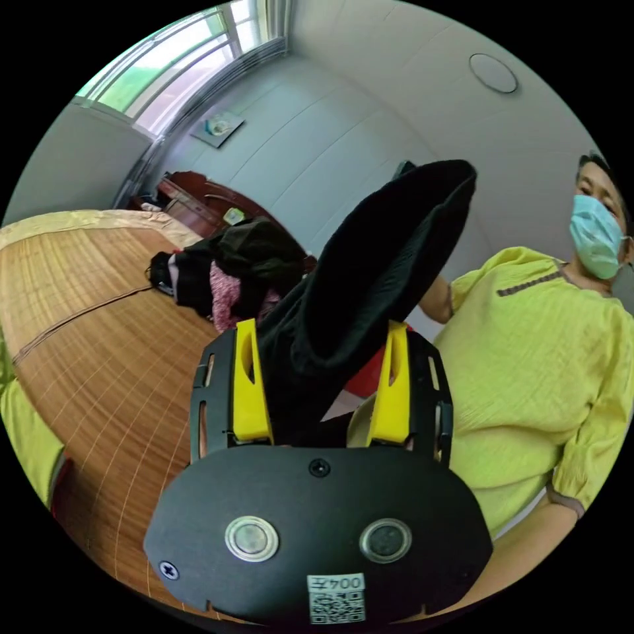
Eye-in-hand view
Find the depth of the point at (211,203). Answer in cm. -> 183.1 centimeters.
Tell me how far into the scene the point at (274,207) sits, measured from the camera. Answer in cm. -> 200.9 centimeters.
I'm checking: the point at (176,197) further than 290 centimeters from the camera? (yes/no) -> No.
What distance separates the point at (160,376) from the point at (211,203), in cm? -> 230.3 centimeters.
